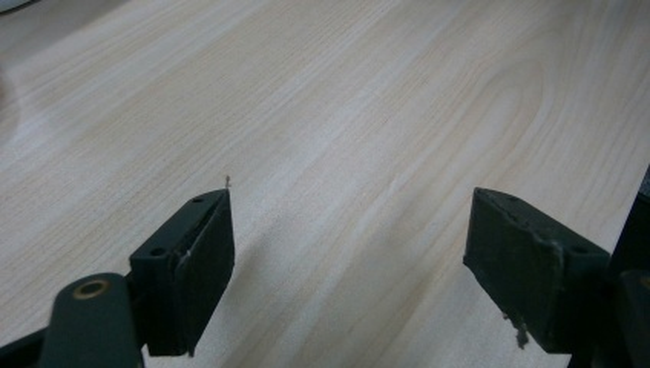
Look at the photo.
> Distance of the surface at (x=601, y=270) from the lens?
The camera is 6.1 cm from the surface at (x=601, y=270).
> does the surface at (x=232, y=43) sit closer to the lens than the surface at (x=244, y=339) does
Reply YES or NO.
NO.
> I need to know: is the surface at (x=566, y=94) nearer the camera than the surface at (x=55, y=170) is? Reply YES or NO.
NO.
> Guess how far the surface at (x=307, y=270) is from the lens.
It's 11.6 cm away.
